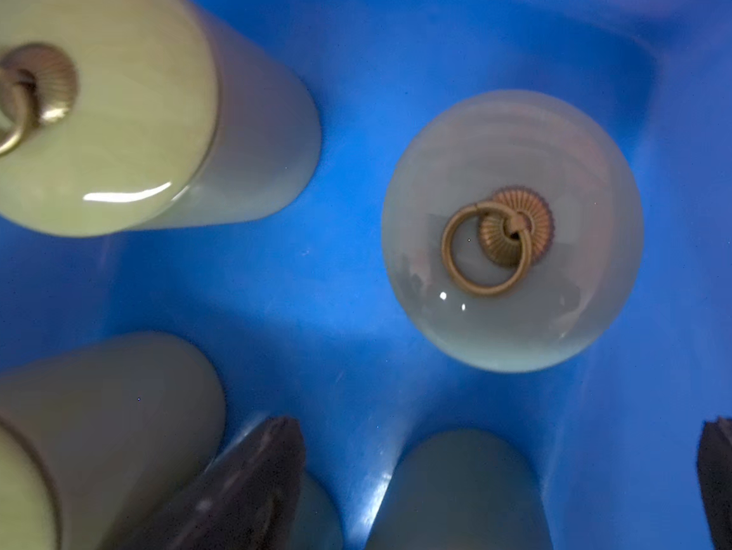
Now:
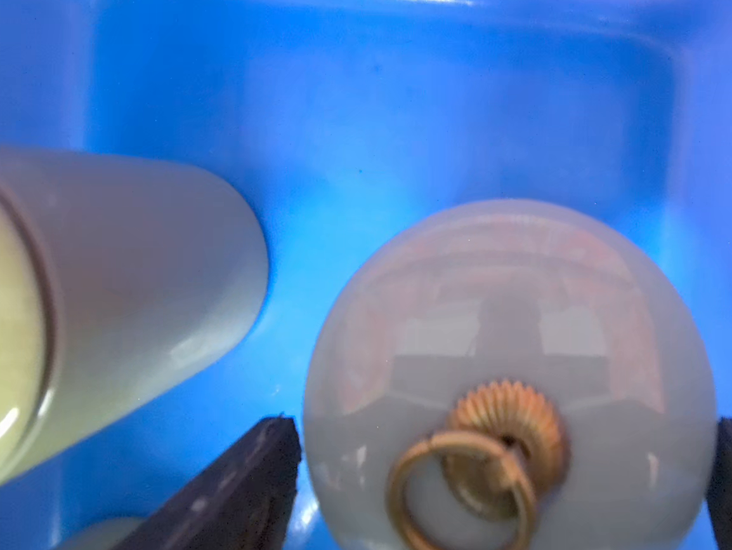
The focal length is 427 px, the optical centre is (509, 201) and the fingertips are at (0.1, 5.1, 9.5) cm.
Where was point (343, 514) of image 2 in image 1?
[404, 262]
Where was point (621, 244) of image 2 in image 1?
[603, 133]
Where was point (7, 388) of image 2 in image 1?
[177, 163]
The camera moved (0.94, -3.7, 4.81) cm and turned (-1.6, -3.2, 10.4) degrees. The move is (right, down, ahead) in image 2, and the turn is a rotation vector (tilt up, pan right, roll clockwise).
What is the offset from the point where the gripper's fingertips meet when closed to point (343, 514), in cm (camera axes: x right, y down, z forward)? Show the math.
In image 1: (404, 262)
Lens distortion: small
With the camera's turn undone = (404, 262) rotated by (1.6, 3.2, -10.4) degrees = (441, 265)
Shift in y = 265 - 514 = -249 px
Pixels from centre = 265 - 201 = 64 px
Depth = (focal length * move down - pixels from centre * move ahead) / shift = (427 * (-3.7) - 64 * 4.81) / (-249) = (-1579.9 - 307.84) / (-249) = -1887.74 / (-249) = 7.6 cm
Right of the camera ≈ -2.9 cm
Down from the camera ≈ 5.2 cm
Offset = (right, down, depth) - fingertips = (-2.9, 5.2, 7.6) - (0.1, 5.1, 9.5) = (-3.0, 0.1, -1.9) cm
Is that point where the fingertips would close? maybe
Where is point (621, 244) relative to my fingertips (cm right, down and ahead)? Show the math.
In image 1: (603, 133)
Lens distortion: small
With the camera's turn undone = (603, 133) rotated by (1.6, 3.2, -10.4) degrees = (614, 101)
Shift in y = 101 - 244 = -143 px
Pixels from centre = 101 - 201 = -100 px
Depth = (focal length * move down - pixels from centre * move ahead) / shift = (427 * (-3.7) - (-100) * 4.81) / (-143) = (-1579.9 - (-481)) / (-143) = -1098.9 / (-143) = 7.7 cm
Right of the camera = (x - centre x) * depth / focal length = (621 - 509) * 7.7 / 427 = 2.0 cm
Down from the camera = (y - centre y) * depth / focal length = (244 - 201) * 7.7 / 427 = 0.8 cm
Offset = (right, down, depth) - fingertips = (2.0, 0.8, 7.7) - (0.1, 5.1, 9.5) = (1.9, -4.3, -1.8) cm
Is that point where the fingertips would close? no
